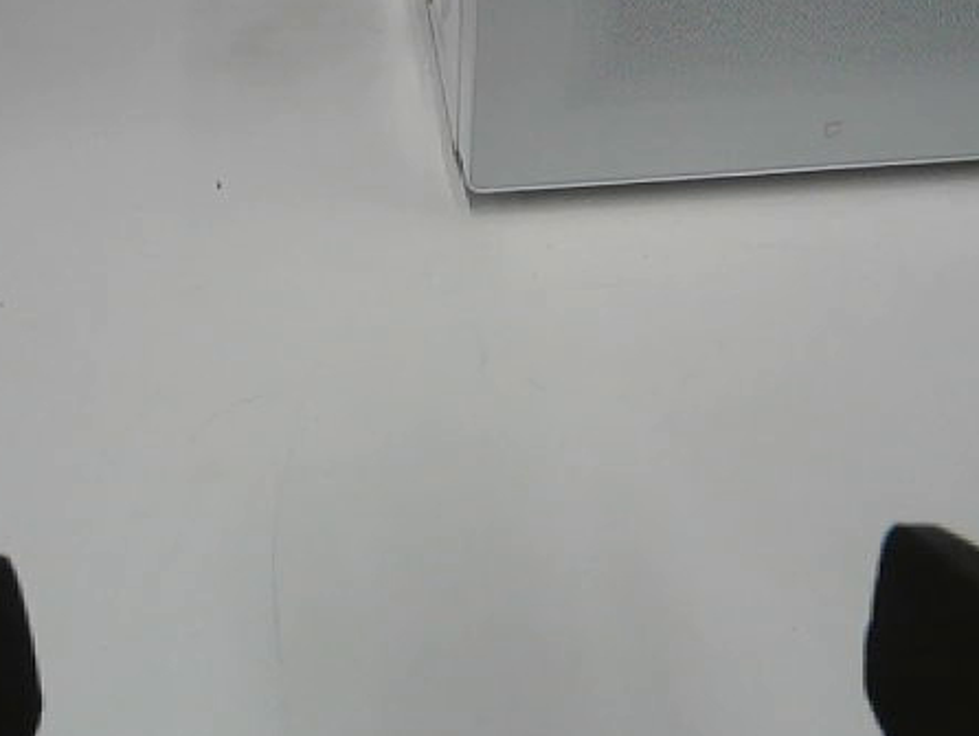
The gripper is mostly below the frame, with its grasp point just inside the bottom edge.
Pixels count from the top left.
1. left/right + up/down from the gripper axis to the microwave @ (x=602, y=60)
Aiming the tool tip at the microwave @ (x=602, y=60) without moving forward requires 7.0cm right and 5.0cm up.
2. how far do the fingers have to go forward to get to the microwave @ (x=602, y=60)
Along where the gripper points, the separation between its tips and the microwave @ (x=602, y=60) is 39.7cm.
